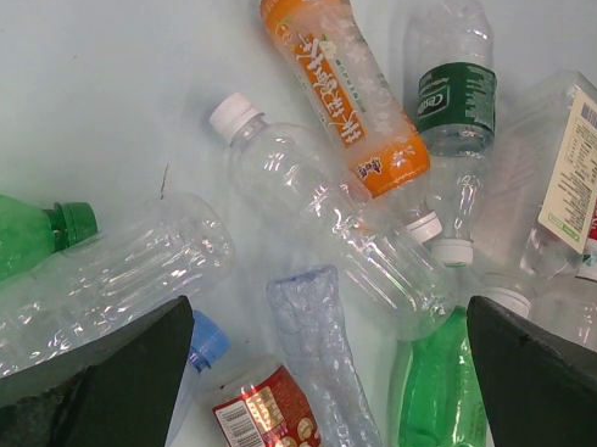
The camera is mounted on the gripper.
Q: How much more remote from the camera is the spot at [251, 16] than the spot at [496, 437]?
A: 264 mm.
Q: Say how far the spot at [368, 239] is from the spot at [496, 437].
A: 209 mm.
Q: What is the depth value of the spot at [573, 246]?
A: 348 mm.
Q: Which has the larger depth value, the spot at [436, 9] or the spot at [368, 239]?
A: The spot at [436, 9].
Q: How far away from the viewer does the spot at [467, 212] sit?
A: 362 mm.
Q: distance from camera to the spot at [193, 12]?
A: 362 mm.
